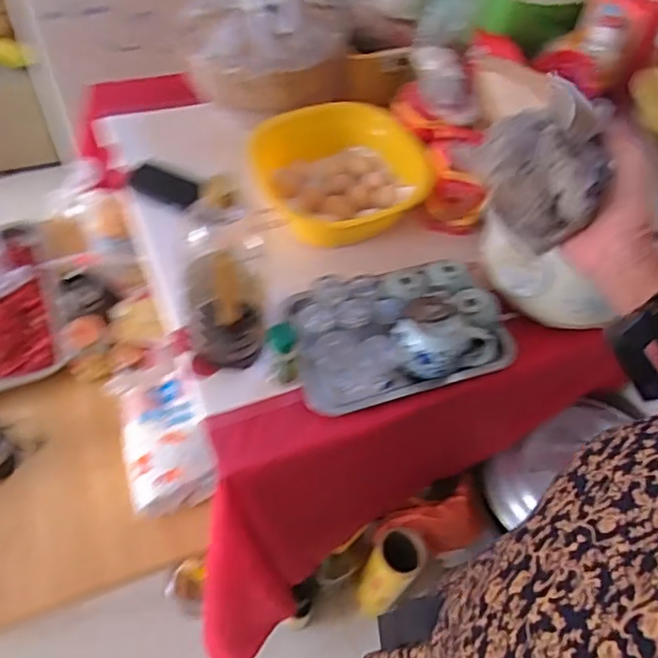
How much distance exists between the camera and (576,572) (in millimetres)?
282

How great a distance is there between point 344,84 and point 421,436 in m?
0.623

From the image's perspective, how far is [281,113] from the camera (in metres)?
0.983

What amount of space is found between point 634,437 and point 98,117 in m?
1.032

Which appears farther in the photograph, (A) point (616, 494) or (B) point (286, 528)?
(B) point (286, 528)

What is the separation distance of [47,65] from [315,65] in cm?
95.4

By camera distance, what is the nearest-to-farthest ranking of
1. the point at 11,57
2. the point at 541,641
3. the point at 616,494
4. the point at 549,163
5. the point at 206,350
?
1. the point at 541,641
2. the point at 616,494
3. the point at 549,163
4. the point at 206,350
5. the point at 11,57

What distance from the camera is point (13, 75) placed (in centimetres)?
174.2

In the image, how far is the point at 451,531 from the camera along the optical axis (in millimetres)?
1084

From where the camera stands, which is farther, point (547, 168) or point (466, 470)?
point (466, 470)

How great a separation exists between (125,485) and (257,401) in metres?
0.289

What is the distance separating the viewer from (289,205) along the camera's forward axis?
3.283ft

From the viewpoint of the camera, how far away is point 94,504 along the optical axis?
34.95 inches

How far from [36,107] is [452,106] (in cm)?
126.9

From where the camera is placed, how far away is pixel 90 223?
1052 millimetres

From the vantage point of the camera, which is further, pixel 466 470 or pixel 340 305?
pixel 466 470

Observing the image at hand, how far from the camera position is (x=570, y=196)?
47.3 centimetres

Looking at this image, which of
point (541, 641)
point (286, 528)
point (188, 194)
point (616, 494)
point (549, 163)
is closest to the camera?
point (541, 641)

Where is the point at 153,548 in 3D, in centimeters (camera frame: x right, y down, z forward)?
(-26.0, 32.6, 88.4)

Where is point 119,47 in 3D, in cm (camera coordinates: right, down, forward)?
(-55.5, -74.7, 158.4)

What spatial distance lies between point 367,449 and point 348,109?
1.849ft

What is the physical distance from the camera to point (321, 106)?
0.990m

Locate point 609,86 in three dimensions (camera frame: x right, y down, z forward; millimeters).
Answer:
(429, -371, 912)
